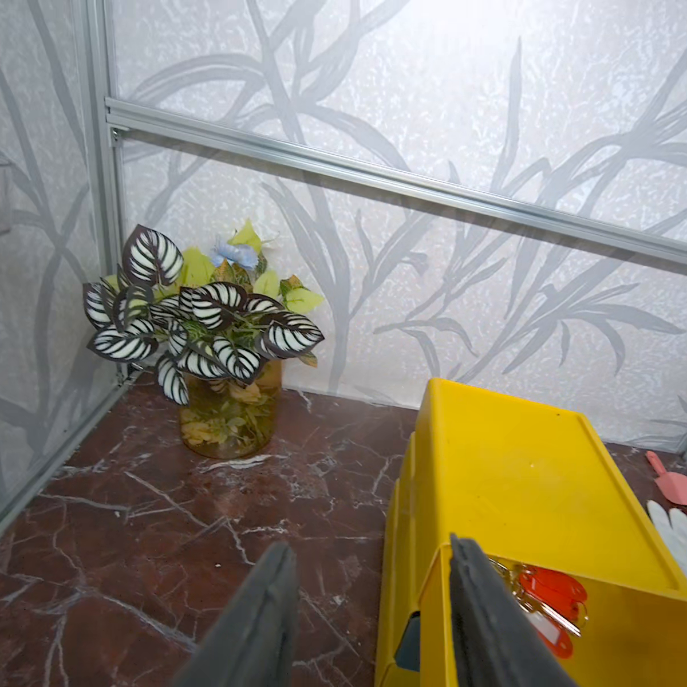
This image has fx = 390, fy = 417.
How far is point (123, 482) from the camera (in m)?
0.50
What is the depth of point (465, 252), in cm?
67.7
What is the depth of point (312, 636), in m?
0.40
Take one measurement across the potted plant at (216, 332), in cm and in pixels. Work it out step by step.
True size ≈ 26.9 cm
Edge pixels: (126, 242), (278, 394)
Size in the image = √((278 − 126)² + (394 − 242)²) = 215 px
